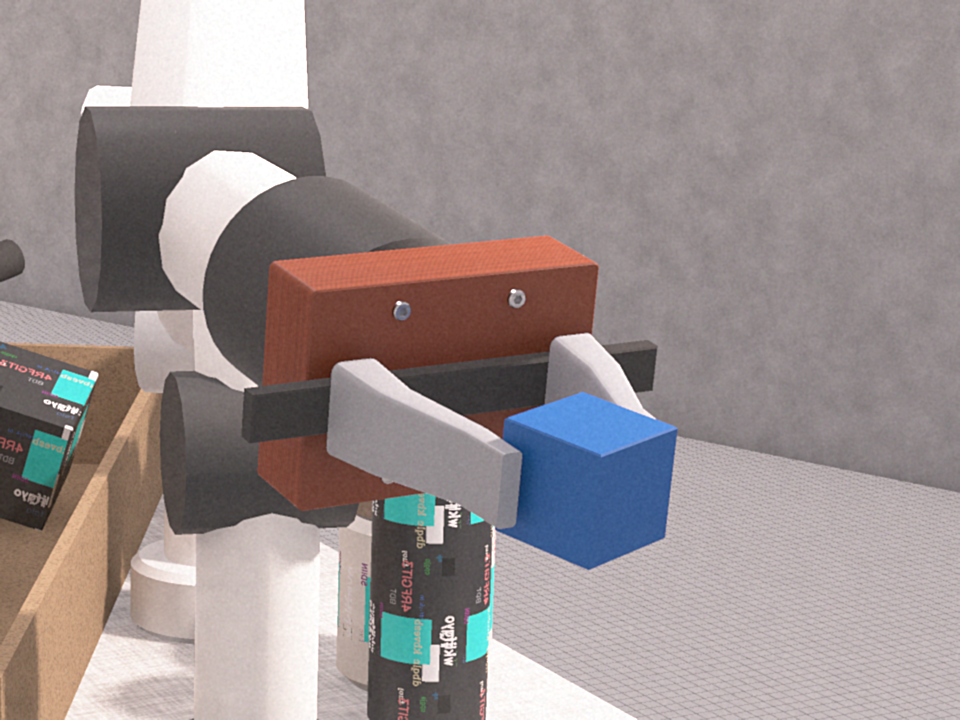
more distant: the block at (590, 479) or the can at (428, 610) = The can
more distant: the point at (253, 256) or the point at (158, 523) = The point at (158, 523)
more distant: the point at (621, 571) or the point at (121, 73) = The point at (121, 73)
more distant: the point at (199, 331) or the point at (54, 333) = The point at (54, 333)
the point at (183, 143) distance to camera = 78.8 centimeters
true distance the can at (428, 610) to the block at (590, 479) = 53.3 centimeters
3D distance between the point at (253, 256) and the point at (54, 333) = 475.7 centimeters
